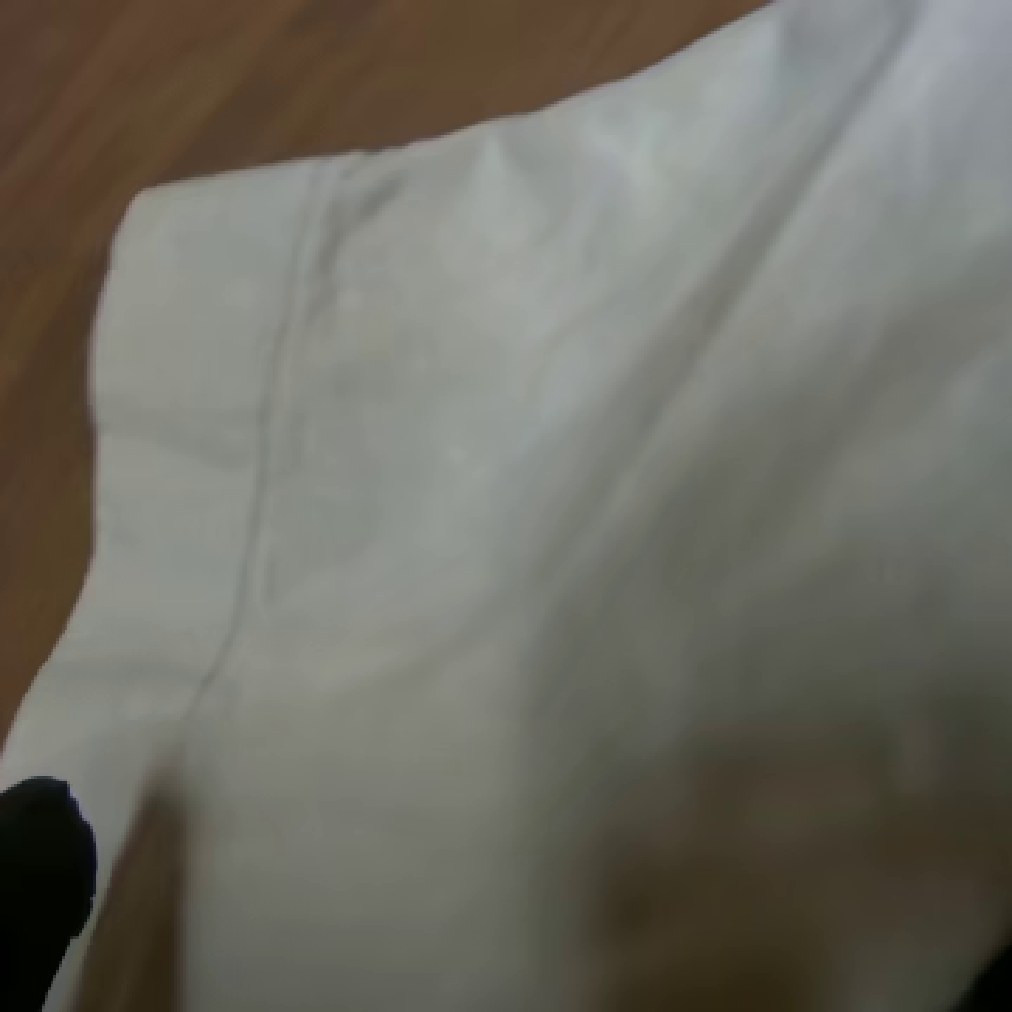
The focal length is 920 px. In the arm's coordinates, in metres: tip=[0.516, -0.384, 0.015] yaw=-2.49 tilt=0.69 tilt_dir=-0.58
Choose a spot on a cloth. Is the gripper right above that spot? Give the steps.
Cloth: pixel (757, 549)
Where the gripper would land: (552, 806)
Gap right in the picture ≈ 0.026 m
Gap up in the picture ≈ 0.032 m
Picture right, in the arm's axes = (cos(yaw), sin(yaw)) = (cos(-2.49), sin(-2.49)) = (-0.795, -0.606)
Picture up, in the arm's axes = (-sin(yaw), cos(yaw)) = (0.606, -0.795)
Move = gap right × picture right + gap up × picture up = 0.026 × (-0.795, -0.606) + 0.032 × (0.606, -0.795) = (-0.001, -0.041) m
Goal = tip + move = (0.516, -0.384) + (-0.001, -0.041) = (0.515, -0.425) m
Distance to move = √((-0.001)² + (-0.041)²) = 0.041 m
Lined up (within 0.02 m)? 0.041 ≥ 0.02, so no
